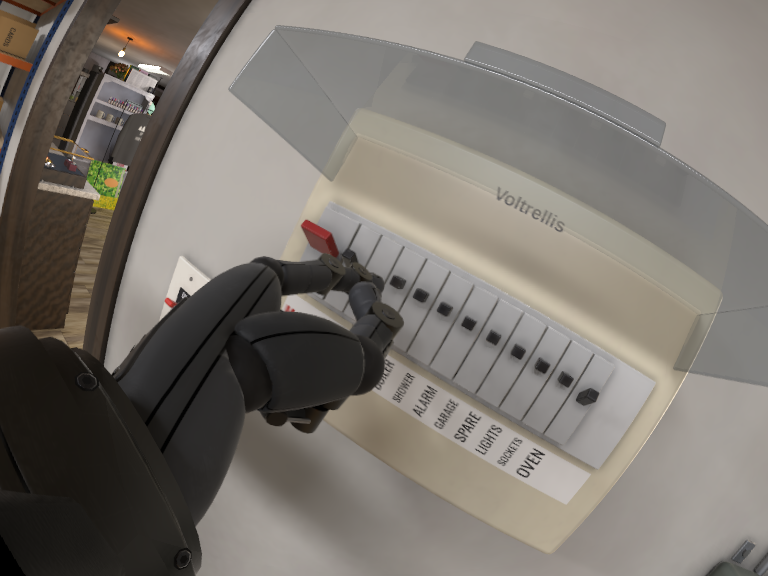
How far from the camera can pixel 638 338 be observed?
0.200 meters

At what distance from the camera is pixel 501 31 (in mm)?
299

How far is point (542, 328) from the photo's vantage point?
0.212 m

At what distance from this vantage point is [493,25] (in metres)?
0.302

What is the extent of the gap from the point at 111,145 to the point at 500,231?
237.23 inches

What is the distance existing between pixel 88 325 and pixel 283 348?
695 millimetres

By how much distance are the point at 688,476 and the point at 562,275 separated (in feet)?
0.856

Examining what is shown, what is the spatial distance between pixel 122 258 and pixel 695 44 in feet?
2.701

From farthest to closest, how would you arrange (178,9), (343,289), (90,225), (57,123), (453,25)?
(90,225), (178,9), (57,123), (453,25), (343,289)

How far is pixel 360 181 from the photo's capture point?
10.56 inches

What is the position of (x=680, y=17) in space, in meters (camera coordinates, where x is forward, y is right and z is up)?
(0.226, 0.329, 0.300)

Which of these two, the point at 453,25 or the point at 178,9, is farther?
the point at 178,9

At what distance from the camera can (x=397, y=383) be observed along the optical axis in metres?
0.256

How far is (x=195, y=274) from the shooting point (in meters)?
0.416

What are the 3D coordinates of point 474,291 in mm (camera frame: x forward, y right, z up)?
(227, 58, -2)

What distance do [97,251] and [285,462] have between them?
3725 mm

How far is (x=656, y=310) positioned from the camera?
0.641 feet

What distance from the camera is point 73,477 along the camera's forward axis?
0.027m

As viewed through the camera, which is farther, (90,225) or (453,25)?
(90,225)

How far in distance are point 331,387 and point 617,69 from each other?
38.1 cm

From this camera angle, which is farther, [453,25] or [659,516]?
[453,25]

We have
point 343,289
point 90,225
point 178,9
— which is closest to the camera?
point 343,289

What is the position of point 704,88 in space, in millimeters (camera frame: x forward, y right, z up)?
(226, 324, 202)
